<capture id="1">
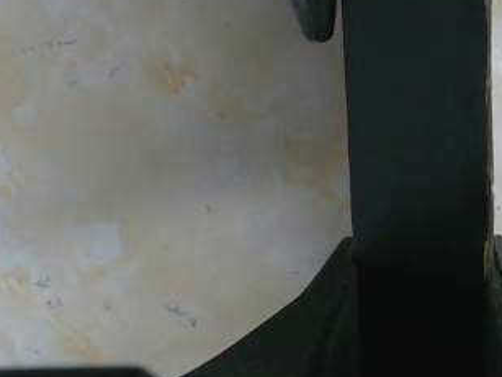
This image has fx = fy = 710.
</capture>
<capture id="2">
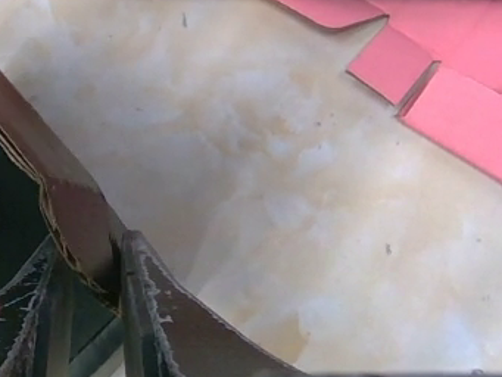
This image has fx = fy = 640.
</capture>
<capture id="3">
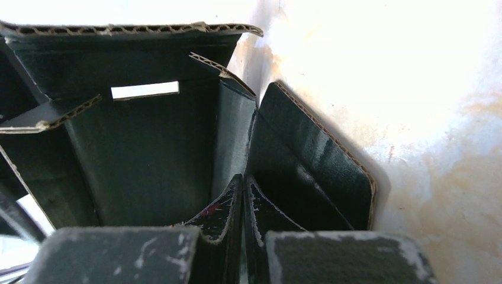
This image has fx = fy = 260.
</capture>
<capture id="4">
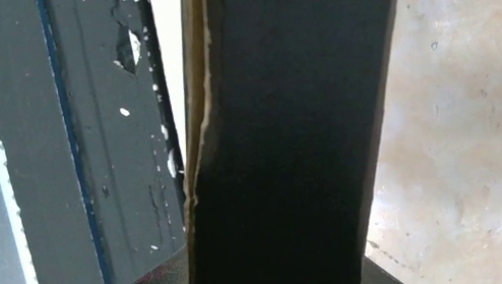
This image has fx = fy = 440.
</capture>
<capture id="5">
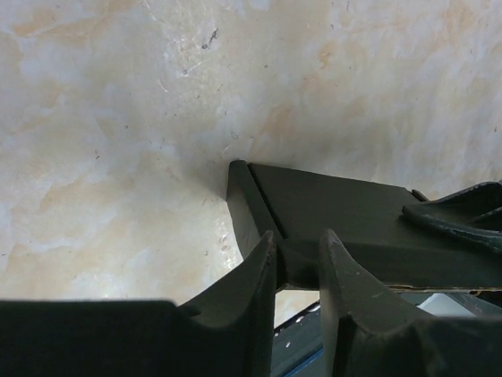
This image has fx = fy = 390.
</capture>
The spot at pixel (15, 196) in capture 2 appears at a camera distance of 9.4 inches.
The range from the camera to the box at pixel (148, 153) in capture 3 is 5.5 inches.
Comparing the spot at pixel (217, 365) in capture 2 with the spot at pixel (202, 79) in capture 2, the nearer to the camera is the spot at pixel (217, 365) in capture 2.
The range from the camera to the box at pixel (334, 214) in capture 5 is 7.7 inches.
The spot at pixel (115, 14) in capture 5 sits 6.3 inches from the camera.
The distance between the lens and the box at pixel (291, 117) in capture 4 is 2.3 inches.
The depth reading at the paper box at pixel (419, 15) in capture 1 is 4.3 inches.
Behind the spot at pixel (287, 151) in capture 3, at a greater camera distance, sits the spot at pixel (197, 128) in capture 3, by 1.1 inches.
